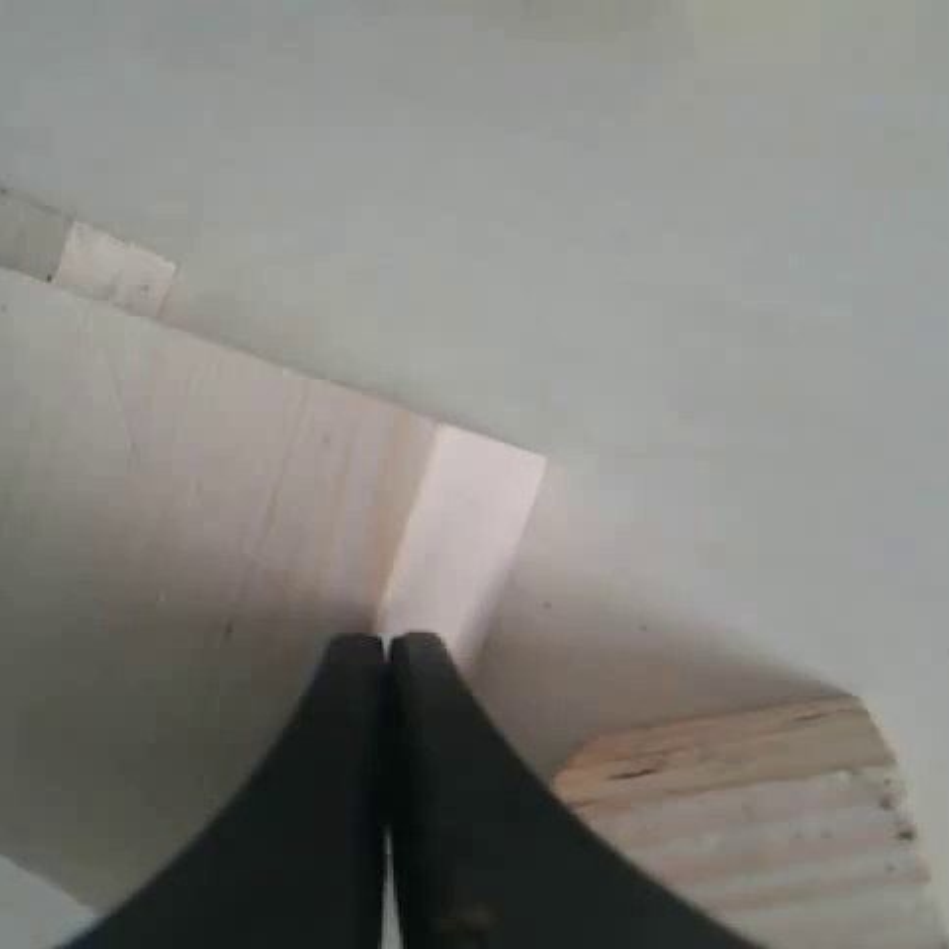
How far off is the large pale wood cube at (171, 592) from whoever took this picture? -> 13.9 cm.
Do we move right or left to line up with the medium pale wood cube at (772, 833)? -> Right.
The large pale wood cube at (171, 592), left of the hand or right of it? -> Left.
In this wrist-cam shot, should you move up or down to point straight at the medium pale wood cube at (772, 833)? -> Down.
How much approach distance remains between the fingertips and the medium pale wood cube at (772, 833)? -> 0.8 cm.
